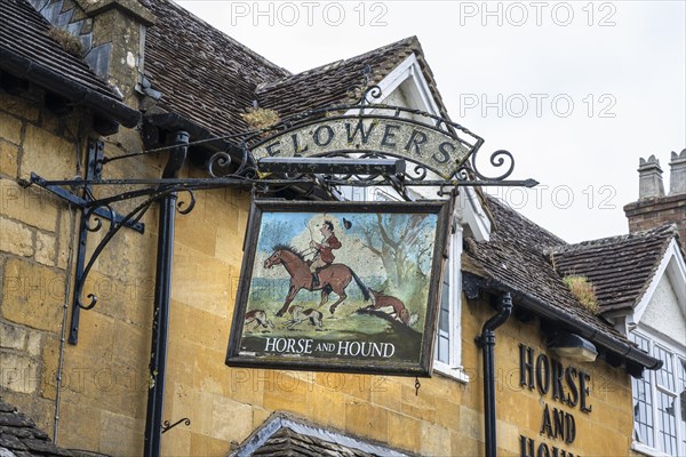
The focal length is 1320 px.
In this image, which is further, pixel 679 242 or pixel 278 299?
pixel 679 242

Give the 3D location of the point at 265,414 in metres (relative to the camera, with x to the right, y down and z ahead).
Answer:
(-0.74, 1.79, 12.75)

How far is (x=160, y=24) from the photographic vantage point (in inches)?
614

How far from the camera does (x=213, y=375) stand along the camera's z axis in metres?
12.2

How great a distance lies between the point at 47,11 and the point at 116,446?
174 inches

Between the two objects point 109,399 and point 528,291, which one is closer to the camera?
point 109,399

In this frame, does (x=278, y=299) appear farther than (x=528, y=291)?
No

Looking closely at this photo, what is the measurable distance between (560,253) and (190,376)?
1040 centimetres

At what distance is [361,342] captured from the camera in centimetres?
1011

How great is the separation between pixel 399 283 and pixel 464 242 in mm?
6419

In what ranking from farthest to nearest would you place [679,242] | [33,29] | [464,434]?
[679,242] → [464,434] → [33,29]

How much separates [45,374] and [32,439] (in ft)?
4.65

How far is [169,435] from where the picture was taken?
11602 mm

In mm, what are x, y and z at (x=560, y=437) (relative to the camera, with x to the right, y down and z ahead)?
(2870, 2749, 17406)

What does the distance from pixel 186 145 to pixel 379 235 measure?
1.96 meters

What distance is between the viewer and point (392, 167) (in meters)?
10.2

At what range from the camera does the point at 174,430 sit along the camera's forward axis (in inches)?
460

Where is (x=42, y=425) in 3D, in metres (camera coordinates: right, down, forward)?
(-2.34, 1.54, 10.30)

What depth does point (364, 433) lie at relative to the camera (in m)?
13.9

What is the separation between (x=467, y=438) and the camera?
51.6ft

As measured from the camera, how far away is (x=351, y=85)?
573 inches

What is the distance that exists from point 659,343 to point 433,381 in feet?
20.6

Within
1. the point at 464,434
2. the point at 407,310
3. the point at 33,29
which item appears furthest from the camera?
the point at 464,434
